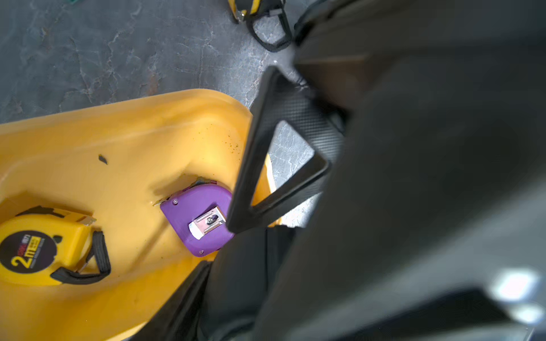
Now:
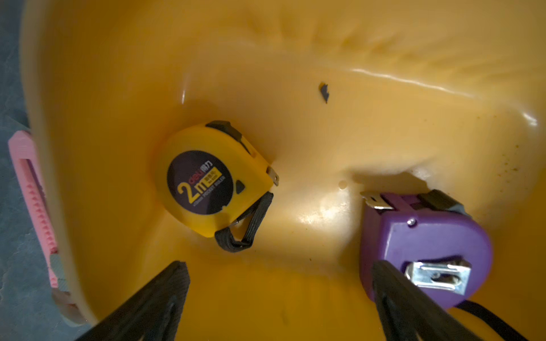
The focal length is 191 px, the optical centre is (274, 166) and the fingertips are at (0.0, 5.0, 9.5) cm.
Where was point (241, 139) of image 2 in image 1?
[52, 211]
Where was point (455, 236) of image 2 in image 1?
[205, 196]
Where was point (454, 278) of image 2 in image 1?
[219, 216]
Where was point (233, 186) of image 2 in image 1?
[53, 240]
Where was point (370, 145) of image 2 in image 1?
[151, 172]
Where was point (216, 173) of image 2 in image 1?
[36, 239]
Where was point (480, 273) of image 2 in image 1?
[227, 205]
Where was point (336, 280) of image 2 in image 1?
[182, 260]
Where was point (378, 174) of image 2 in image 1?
[168, 183]
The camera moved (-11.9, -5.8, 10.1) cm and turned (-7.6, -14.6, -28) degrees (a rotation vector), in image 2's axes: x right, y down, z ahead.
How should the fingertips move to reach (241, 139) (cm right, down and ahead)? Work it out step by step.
In image 1: (52, 211)
Lens distortion: small
Corrected for the turn = (52, 211) rotated by (7.6, 14.6, 28) degrees = (148, 102)
Disparity in x = 148 - 241 = -93 px
Pixels from centre = 148 - 274 = -126 px
Depth = (focal length * move right - pixels from centre * move ahead) / disparity = (191 * (-11.9) - (-126) * 10.1) / (-93) = (-2272.9 - (-1272.6)) / (-93) = -1000.3 / (-93) = 10.8 cm
Right of the camera = (x - centre x) * depth / focal length = (241 - 274) * 10.8 / 191 = -1.9 cm
Down from the camera = (y - centre y) * depth / focal length = (139 - 166) * 10.8 / 191 = -1.5 cm
Offset = (right, down, depth) - fingertips = (-1.9, -1.5, 10.8) - (0.0, 5.0, 9.5) = (-1.9, -6.5, 1.3) cm
Between the fingers? no
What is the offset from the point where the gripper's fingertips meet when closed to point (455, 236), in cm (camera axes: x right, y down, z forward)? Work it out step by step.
In image 1: (205, 196)
Lens distortion: small
Corrected for the turn = (205, 196) rotated by (7.6, 14.6, 28) degrees = (255, 148)
Disparity in x = 255 - 455 = -200 px
Pixels from centre = 255 - 274 = -19 px
Depth = (focal length * move right - pixels from centre * move ahead) / disparity = (191 * (-11.9) - (-19) * 10.1) / (-200) = (-2272.9 - (-191.9)) / (-200) = -2081 / (-200) = 10.4 cm
Right of the camera: about 9.9 cm
Down from the camera: about 3.6 cm
Offset = (right, down, depth) - fingertips = (9.9, 3.6, 10.4) - (0.0, 5.0, 9.5) = (9.9, -1.4, 0.9) cm
Between the fingers? no
